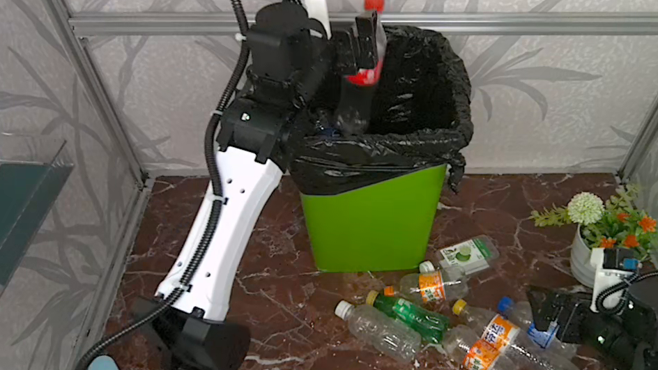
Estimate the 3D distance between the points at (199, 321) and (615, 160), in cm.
111.8
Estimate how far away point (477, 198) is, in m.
1.201
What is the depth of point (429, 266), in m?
1.020
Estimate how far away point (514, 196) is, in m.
1.207
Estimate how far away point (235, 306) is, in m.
1.010
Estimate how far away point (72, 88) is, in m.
1.020
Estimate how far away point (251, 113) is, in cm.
56.1
